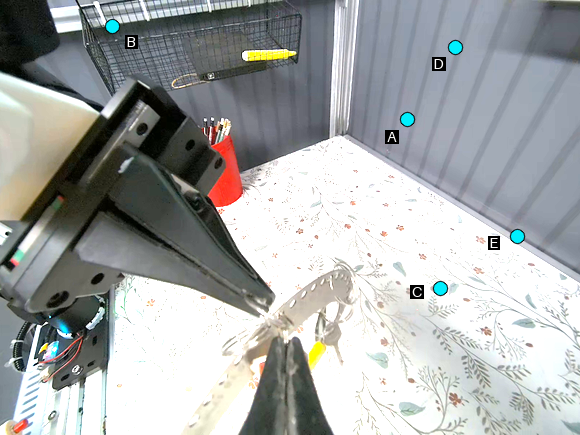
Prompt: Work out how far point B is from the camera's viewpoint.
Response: 45.7 centimetres

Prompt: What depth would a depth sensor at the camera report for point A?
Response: 63.7 centimetres

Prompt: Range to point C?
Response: 42.3 centimetres

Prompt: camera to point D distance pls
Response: 47.9 centimetres

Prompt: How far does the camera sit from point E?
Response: 51.0 centimetres

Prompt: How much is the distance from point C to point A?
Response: 41.5 centimetres

